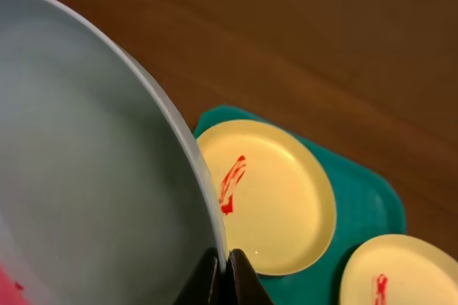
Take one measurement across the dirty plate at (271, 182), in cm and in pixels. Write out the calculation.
Physical size ≈ 19.6 cm
Edges: (251, 120), (295, 271)
Size in pixels = sqrt((295 - 251)^2 + (271 - 120)^2) = 157 px
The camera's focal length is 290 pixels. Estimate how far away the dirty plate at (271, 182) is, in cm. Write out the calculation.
Depth = focal length * physical size / size in pixels = 290 * 19.6 / 157 = 36.2 cm
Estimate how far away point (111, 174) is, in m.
0.130
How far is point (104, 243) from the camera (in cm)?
13.7
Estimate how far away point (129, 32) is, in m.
0.423
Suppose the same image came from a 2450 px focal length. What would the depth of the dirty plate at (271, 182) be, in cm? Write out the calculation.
Depth = focal length * physical size / size in pixels = 2450 * 19.6 / 157 = 305.9 cm
